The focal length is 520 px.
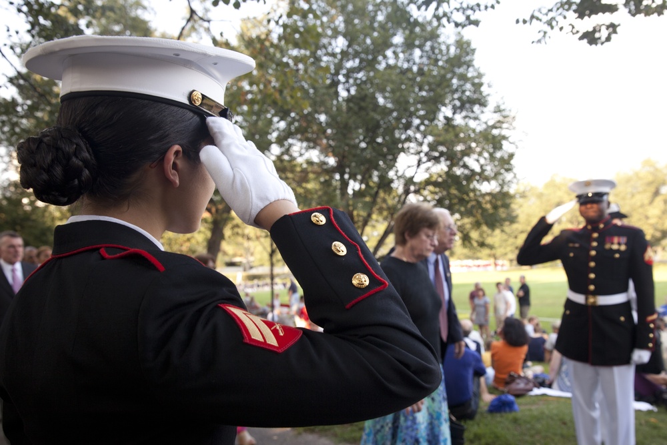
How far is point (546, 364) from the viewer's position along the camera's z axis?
10922 millimetres

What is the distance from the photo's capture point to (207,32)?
557 centimetres

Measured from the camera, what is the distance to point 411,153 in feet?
49.9

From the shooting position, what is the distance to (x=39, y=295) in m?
1.05

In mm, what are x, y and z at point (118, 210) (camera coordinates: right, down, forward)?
(-474, -26, 1136)

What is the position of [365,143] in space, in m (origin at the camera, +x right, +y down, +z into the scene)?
(0.91, -2.23, 14.48)

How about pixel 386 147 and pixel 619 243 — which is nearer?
pixel 619 243

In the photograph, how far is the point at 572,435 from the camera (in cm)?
518

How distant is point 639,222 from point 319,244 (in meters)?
68.5

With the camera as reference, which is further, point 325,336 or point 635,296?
point 635,296

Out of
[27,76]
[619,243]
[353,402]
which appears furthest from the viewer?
[27,76]

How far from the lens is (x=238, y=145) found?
1088mm

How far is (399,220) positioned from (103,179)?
3221mm

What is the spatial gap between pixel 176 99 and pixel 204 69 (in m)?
0.12

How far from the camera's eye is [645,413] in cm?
613

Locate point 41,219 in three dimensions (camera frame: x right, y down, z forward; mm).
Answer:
(-9802, -112, 17312)

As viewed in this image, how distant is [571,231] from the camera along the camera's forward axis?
16.3 feet

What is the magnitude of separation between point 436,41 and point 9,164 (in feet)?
42.0

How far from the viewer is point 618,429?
171 inches

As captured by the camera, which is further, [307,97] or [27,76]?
[307,97]

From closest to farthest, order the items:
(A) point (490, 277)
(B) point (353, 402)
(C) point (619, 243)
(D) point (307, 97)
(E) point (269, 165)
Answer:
(B) point (353, 402), (E) point (269, 165), (C) point (619, 243), (D) point (307, 97), (A) point (490, 277)

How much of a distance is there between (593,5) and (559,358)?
211 inches

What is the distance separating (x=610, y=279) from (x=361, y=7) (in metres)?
13.1
